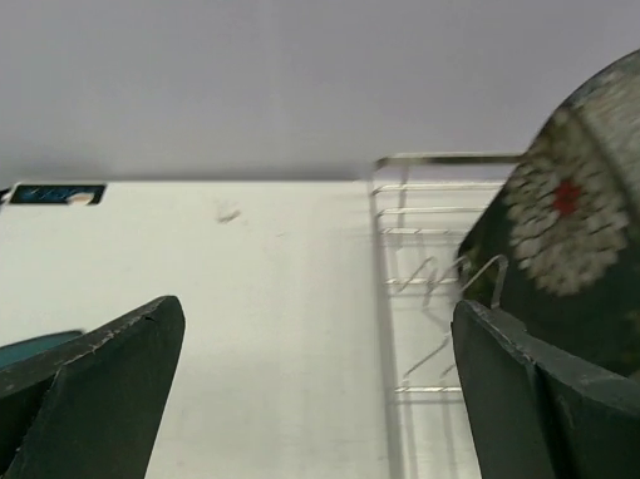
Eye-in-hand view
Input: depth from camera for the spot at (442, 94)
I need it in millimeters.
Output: 506 millimeters
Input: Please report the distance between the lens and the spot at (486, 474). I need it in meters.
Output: 0.114 meters
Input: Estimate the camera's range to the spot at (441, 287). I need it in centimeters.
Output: 49.0 centimeters
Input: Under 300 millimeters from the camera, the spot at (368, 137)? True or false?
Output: false
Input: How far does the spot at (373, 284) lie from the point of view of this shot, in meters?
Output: 0.497 meters
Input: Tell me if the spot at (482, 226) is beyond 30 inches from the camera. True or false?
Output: false
